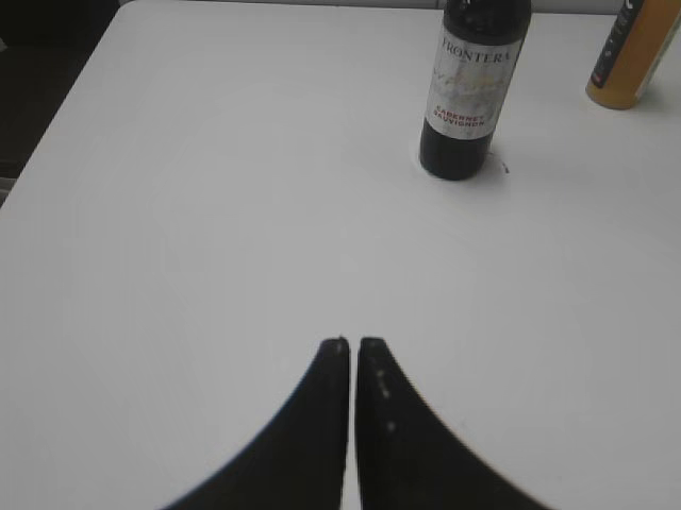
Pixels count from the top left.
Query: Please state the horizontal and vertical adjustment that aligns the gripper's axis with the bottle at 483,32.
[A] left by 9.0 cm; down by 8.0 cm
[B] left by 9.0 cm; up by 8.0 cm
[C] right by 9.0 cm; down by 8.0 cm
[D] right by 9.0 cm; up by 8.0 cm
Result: [D]
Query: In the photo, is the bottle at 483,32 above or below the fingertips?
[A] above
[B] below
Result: [A]
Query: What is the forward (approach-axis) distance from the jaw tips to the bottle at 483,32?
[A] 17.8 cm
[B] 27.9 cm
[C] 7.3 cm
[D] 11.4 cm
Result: [B]
